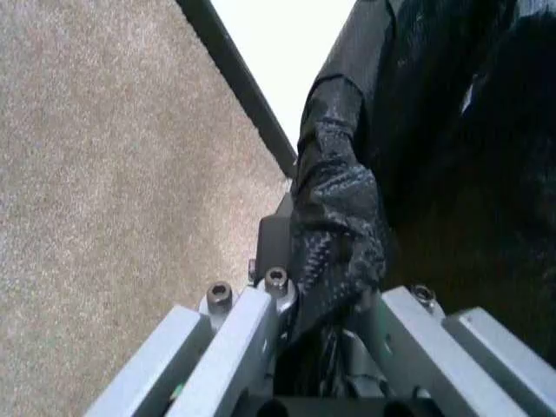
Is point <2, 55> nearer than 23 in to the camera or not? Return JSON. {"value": true}
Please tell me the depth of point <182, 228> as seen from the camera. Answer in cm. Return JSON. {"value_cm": 43.8}
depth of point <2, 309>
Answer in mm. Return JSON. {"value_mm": 272}
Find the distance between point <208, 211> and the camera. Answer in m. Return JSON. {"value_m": 0.477}
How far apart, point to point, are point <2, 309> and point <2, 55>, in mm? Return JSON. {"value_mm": 189}
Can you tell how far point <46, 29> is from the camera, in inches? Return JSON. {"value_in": 11.9}
